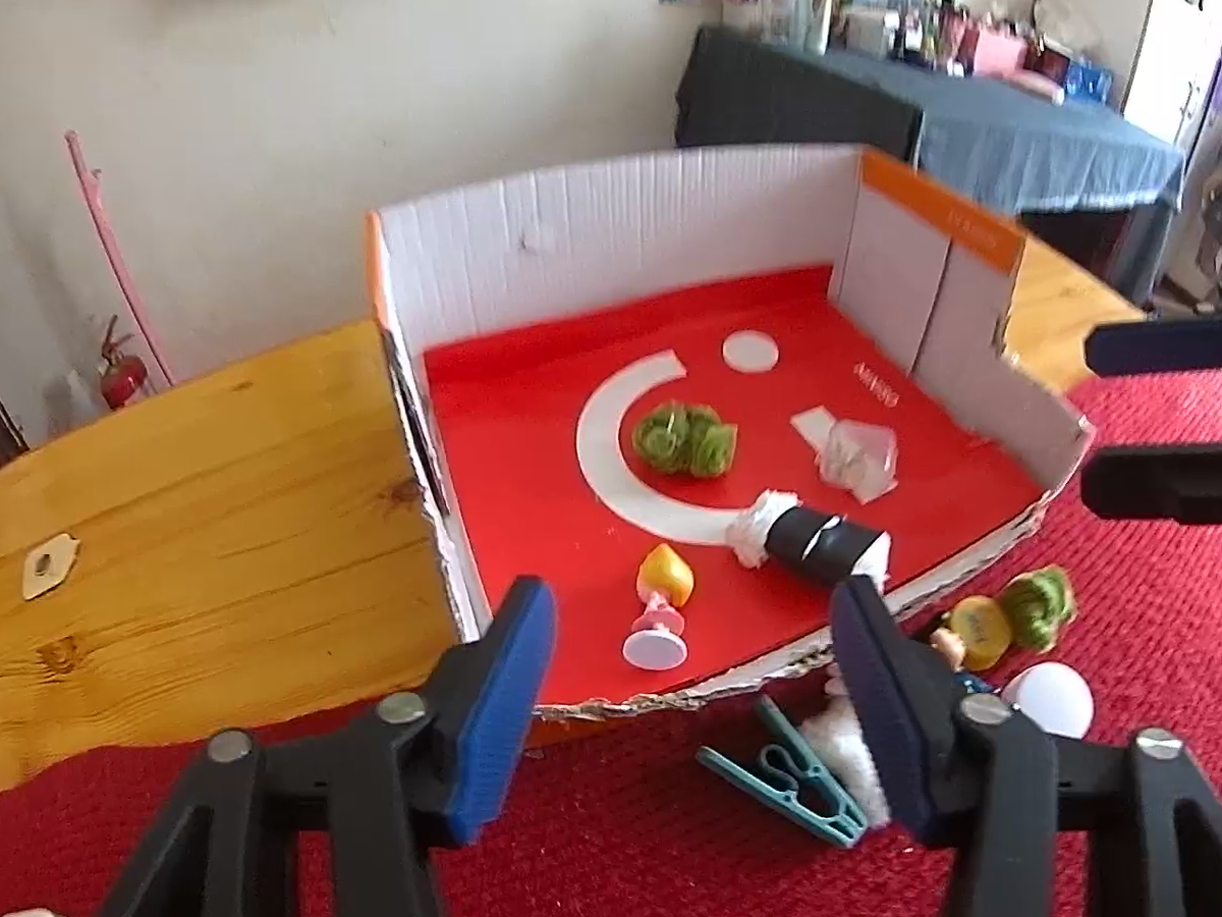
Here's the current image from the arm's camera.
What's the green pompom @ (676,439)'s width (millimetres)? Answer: 34 mm
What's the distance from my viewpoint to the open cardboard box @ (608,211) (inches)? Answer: 12.3 in
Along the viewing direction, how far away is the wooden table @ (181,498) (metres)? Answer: 0.261 m
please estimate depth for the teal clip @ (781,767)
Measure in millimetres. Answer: 193 mm
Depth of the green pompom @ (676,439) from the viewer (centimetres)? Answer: 28.4 cm
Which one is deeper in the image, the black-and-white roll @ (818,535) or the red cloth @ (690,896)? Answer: the black-and-white roll
